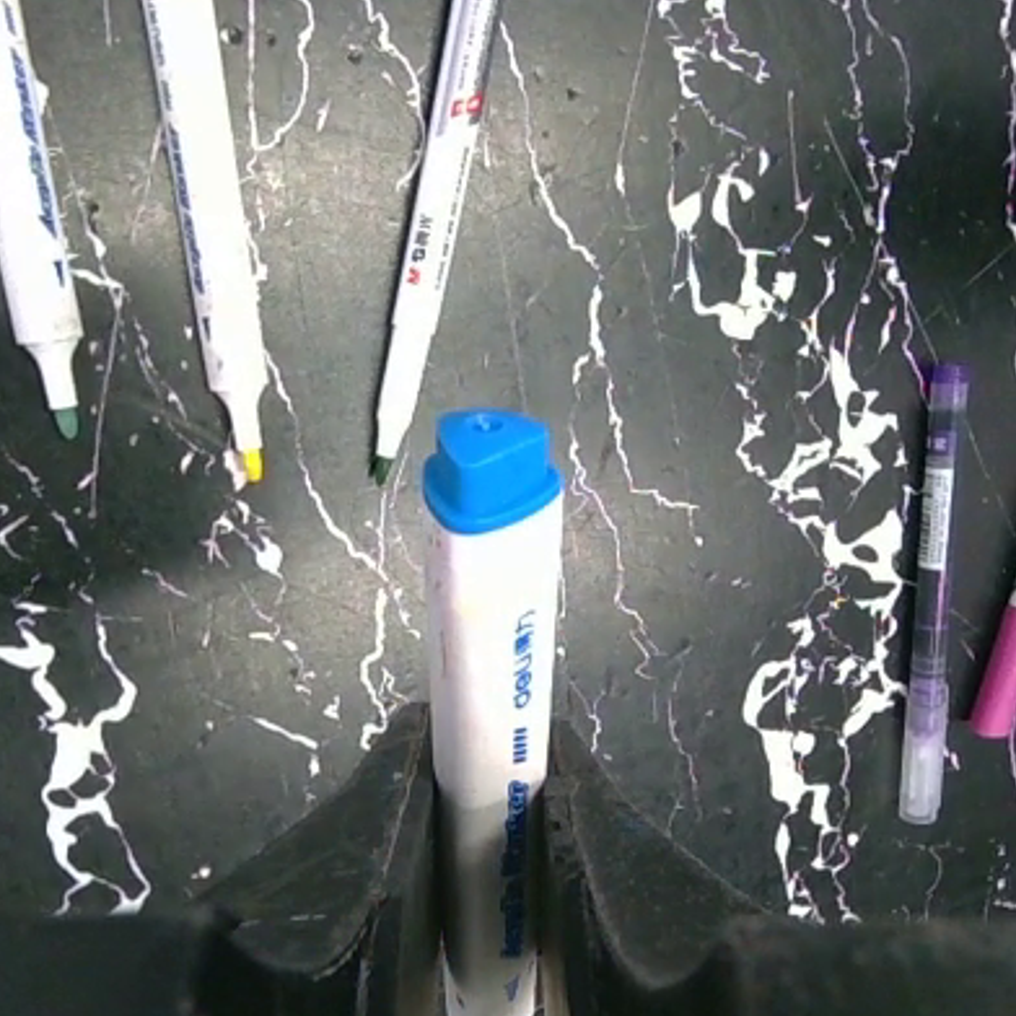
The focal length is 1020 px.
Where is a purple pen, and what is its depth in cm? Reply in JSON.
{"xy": [947, 395], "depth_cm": 28.0}
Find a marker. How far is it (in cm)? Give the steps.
Pixel: (180, 16)
Opposite edges: (179, 227), (243, 217)
Size in the image = sqrt((243 - 179)**2 + (227 - 217)**2) = 65 px
Physical size ~ 1.3 cm
Distance from the camera = focal length * physical size / size in the image = 1020 * 1.3 / 65 = 20.4 cm
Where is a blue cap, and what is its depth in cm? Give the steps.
Pixel: (491, 478)
Opposite edges: (426, 471), (555, 471)
Size in the image = 555 - 426 = 129 px
Physical size ~ 1.1 cm
Distance from the camera = focal length * physical size / size in the image = 1020 * 1.1 / 129 = 8.7 cm
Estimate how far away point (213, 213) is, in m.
0.21
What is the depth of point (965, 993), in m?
0.03
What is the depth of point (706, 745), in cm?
29.3
